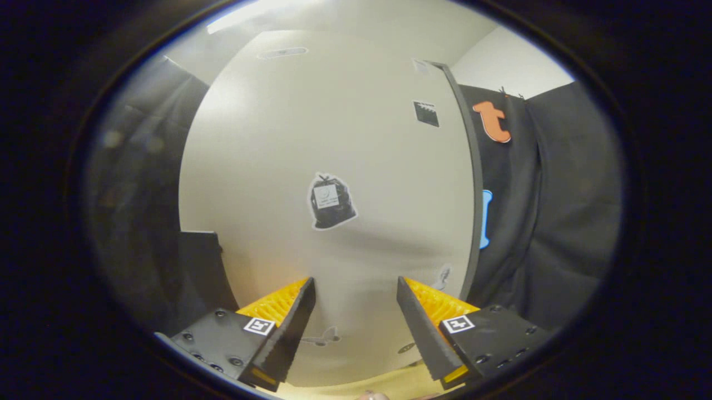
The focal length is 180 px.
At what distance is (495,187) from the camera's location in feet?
2.180

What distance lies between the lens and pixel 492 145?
647mm

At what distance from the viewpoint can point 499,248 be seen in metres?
0.672

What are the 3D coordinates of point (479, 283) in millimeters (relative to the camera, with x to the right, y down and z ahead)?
(608, 448, 708)

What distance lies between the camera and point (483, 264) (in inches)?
27.45

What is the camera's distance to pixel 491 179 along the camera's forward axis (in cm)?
66.6

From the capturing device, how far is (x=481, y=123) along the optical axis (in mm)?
646

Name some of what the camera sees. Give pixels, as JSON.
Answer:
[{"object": "shoe cabinet door", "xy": [334, 139]}, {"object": "smaller dark square sticker", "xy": [426, 113]}, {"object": "dark edge strip", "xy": [478, 183]}]

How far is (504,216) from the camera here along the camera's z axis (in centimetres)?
66.1

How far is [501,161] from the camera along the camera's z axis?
2.116 feet

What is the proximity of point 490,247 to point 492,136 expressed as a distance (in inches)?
24.09

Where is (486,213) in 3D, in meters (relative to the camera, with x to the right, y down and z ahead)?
(0.567, 0.030, 0.684)
